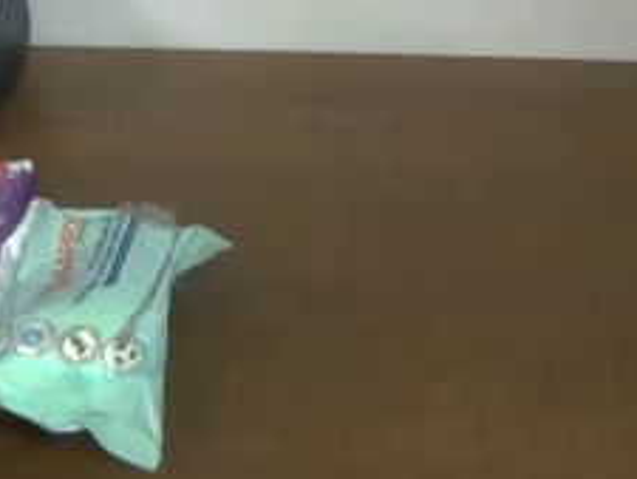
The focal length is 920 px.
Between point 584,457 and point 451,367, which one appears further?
point 451,367

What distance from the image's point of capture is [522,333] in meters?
0.377

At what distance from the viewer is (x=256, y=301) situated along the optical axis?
0.398 meters

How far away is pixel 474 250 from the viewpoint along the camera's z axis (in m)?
0.426

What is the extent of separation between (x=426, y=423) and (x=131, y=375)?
106 mm

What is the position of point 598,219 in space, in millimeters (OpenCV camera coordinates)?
(140, -10, 448)

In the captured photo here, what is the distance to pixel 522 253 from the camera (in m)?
0.423

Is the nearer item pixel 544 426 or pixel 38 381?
pixel 38 381

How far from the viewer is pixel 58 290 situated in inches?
13.47

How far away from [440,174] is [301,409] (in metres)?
0.184

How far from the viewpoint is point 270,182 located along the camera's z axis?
1.575ft

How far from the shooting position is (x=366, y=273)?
1.353ft

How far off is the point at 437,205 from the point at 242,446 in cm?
17.9

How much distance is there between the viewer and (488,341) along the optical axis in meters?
0.374

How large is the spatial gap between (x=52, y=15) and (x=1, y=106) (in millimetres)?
101

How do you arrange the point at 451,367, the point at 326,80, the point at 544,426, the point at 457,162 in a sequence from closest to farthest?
the point at 544,426, the point at 451,367, the point at 457,162, the point at 326,80

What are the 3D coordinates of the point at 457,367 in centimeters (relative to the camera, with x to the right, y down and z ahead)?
(5.5, 5.0, 36.2)

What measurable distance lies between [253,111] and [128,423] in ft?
0.892

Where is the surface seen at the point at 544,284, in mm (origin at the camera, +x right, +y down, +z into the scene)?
(101, 20, 404)

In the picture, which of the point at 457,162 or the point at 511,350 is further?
the point at 457,162

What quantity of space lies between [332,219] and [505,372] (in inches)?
5.09

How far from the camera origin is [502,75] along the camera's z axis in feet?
1.935

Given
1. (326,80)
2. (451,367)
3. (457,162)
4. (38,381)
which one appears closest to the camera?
(38,381)
